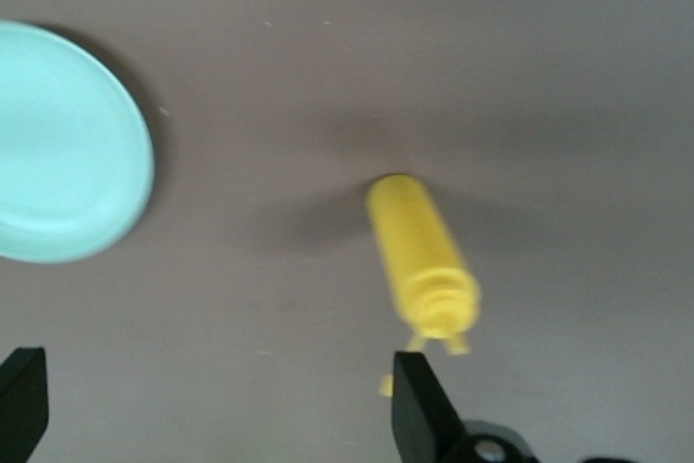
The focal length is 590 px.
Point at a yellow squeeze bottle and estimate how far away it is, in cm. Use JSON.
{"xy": [436, 291], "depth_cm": 35.3}
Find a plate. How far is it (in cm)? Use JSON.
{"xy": [20, 139], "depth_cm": 46.7}
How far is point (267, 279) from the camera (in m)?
0.526
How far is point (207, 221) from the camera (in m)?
0.502
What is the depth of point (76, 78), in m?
0.443
